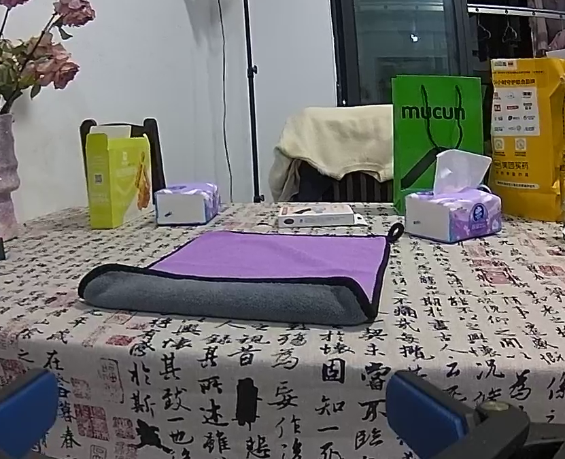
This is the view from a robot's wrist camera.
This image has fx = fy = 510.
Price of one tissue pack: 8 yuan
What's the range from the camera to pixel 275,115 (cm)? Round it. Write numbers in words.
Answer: Two hundred twenty-seven centimetres.
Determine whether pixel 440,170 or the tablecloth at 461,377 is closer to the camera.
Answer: The tablecloth at 461,377.
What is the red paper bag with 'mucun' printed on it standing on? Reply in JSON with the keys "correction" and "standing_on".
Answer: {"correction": "The bag with 'mucun' on it is green, not red.", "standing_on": "table"}
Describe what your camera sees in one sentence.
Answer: A partly folded purple and grey cloth lies on a table covered with a calligraphy-print tablecloth, with tissue packs, a yellow-green box, bags and a vase of pink flowers around it, and blue gripper fingers at the bottom edge.
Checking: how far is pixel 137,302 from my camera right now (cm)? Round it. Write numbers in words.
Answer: Forty-seven centimetres.
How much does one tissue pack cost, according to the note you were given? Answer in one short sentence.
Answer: One tissue pack costs 8 yuan.
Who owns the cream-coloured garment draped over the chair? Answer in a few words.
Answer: Can't tell from the photo.
